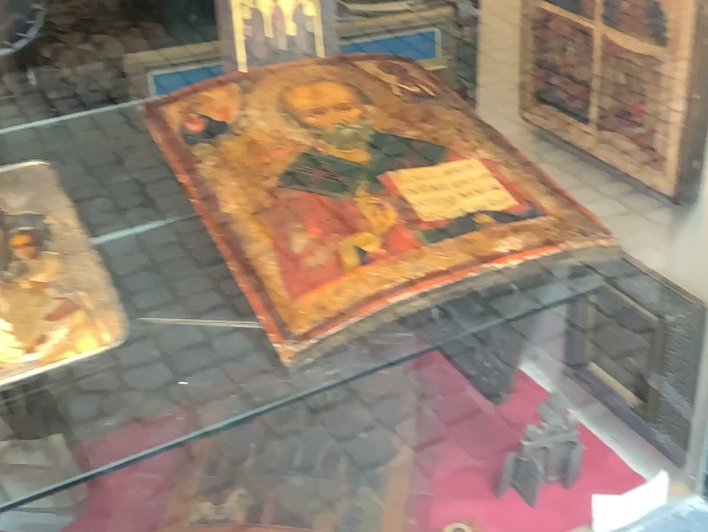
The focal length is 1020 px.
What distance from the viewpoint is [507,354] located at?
1.01m

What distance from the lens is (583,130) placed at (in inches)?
36.6

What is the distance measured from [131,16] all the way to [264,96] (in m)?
0.16

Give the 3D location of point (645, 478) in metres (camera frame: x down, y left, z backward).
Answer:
(0.28, -0.38, -1.35)

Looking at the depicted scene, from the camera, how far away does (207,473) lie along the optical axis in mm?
953

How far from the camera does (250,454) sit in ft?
3.12

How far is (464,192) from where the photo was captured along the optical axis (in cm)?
105

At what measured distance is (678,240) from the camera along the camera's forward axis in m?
1.19

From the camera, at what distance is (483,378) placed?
101 centimetres

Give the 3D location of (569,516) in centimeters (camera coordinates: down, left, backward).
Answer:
(31, -27, -129)

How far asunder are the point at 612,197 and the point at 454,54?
1.88 feet

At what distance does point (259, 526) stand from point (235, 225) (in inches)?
14.4

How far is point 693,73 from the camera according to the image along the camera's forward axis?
107 centimetres

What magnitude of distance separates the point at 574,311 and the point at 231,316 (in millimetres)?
379

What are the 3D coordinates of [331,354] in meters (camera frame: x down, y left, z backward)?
(0.08, 0.02, -0.93)

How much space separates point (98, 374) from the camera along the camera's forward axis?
0.94m
